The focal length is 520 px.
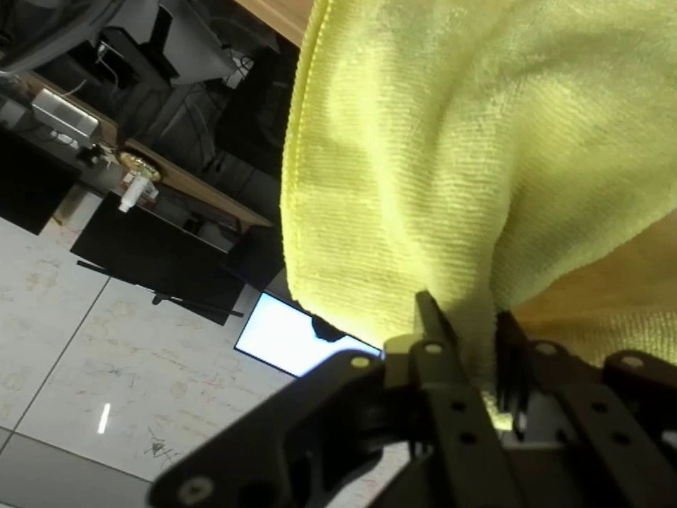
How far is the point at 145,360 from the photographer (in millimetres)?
2961

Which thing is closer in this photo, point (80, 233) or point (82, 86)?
point (82, 86)

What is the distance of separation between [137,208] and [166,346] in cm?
79.6

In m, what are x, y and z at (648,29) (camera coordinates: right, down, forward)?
(0.092, -0.067, 0.149)

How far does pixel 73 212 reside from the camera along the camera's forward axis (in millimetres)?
2869

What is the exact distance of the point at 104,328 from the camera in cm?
290.0

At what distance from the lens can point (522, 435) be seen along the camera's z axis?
5.10 inches

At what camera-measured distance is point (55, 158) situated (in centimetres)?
269.9

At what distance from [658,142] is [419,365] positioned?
100mm

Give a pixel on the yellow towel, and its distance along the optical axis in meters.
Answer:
(398, 177), 0.159 meters

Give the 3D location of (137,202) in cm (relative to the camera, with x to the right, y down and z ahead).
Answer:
(-109.9, -28.1, 291.0)

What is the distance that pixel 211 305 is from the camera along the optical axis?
2.839 meters

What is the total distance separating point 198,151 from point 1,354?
1.506 m

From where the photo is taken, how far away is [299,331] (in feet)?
10.451

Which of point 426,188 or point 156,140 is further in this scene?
point 156,140

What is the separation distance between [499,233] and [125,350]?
3085 millimetres

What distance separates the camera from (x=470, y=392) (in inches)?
3.98

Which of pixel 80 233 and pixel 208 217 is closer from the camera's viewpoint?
pixel 80 233
